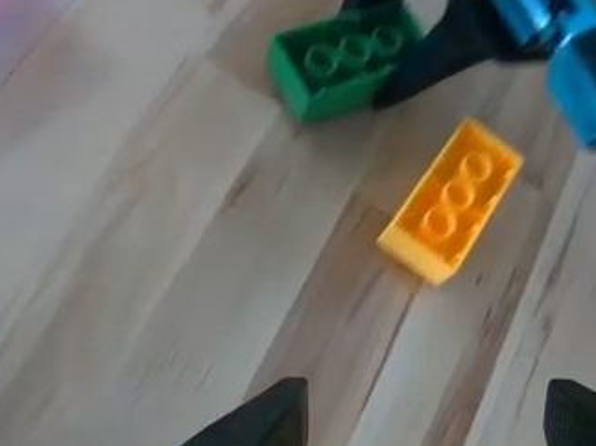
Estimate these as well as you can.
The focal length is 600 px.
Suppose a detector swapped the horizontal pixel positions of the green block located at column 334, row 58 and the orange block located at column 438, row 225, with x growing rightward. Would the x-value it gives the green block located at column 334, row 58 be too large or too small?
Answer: too large
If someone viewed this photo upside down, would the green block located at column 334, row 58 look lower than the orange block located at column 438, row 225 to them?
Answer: yes
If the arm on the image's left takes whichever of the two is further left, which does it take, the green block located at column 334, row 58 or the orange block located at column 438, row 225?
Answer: the green block
